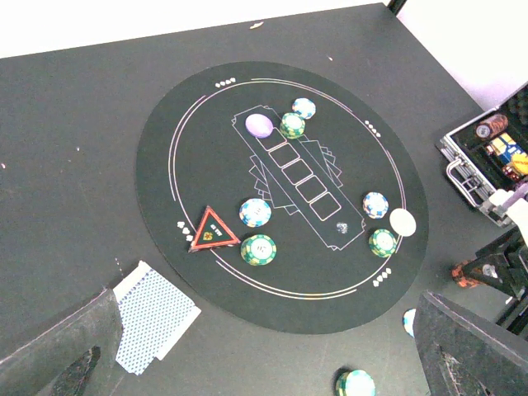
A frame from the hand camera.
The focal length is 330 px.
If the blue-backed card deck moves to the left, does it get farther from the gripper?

yes

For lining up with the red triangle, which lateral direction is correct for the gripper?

left

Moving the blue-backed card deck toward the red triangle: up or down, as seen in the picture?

up

